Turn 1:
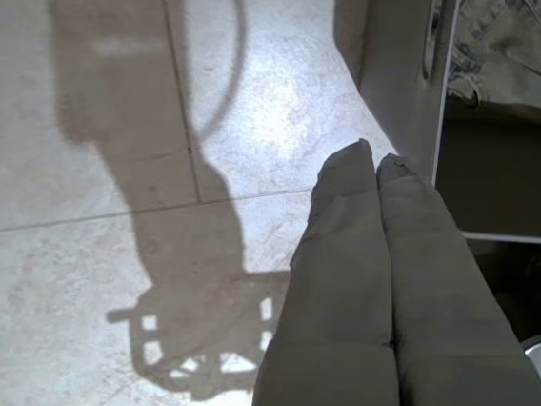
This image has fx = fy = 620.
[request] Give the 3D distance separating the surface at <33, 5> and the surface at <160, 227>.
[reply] Around 0.264 meters, point to point.
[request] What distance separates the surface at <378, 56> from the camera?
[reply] 0.545 meters, roughly.
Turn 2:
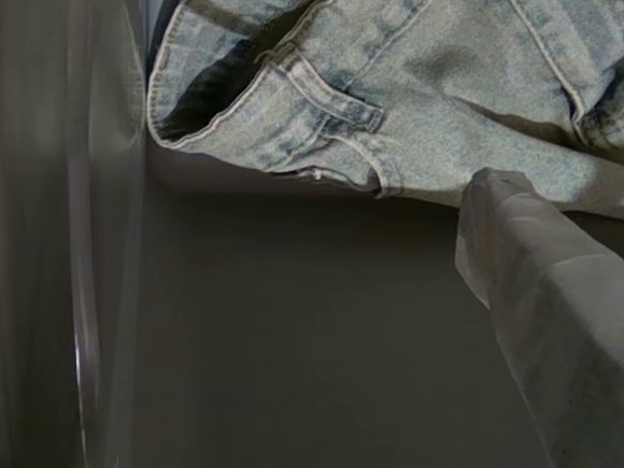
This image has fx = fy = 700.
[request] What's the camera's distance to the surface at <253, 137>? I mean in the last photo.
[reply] 0.275 meters from the camera.
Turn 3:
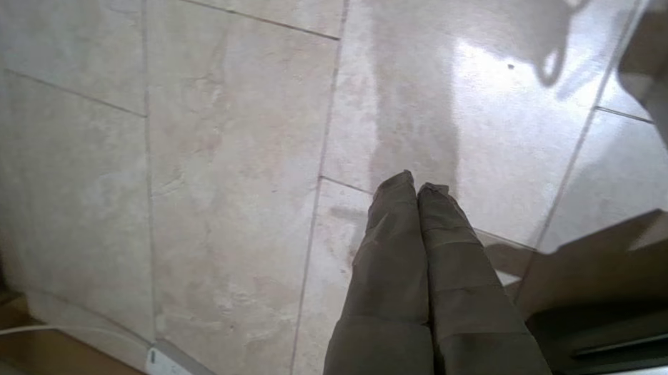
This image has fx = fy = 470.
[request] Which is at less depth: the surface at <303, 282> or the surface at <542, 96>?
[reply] The surface at <542, 96> is closer to the camera.
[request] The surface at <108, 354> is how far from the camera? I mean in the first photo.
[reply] Roughly 0.771 meters.
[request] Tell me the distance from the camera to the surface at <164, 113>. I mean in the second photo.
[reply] That's 0.261 meters.
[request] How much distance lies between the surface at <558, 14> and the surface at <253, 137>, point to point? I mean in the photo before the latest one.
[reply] I'd say 0.127 meters.
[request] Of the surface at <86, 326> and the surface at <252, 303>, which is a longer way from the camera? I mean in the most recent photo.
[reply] Farther: the surface at <86, 326>
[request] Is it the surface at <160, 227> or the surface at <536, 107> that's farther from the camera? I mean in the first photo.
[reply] The surface at <160, 227> is the farther one.
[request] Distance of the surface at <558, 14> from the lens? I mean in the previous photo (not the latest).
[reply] The depth is 0.286 meters.
